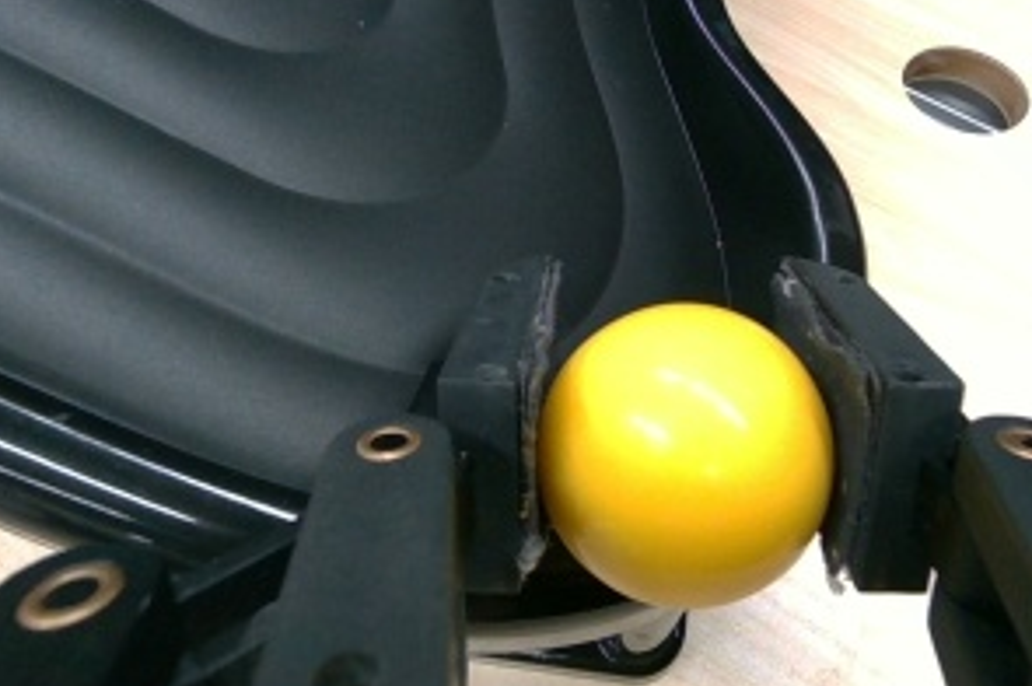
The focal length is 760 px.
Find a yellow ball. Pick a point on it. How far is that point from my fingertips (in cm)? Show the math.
Where the fingertips would meet: at (660, 320), depth ~ 11.2 cm
Yellow ball: at (687, 435), depth ~ 7.8 cm
Ahead = object depth - fingertip depth = 7.8 - 11.2 = -3.4 cm
Right of the fingertips ~ 0.0 cm
Down from the fingertips ~ 1.0 cm
Distance = sqrt(ahead**2 + right**2 + down**2) = sqrt((-3.4)**2 + 0.0**2 + 1.0**2) = 3.5 cm
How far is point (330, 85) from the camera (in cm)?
15.0
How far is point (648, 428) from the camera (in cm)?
7.9
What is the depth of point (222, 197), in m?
0.13
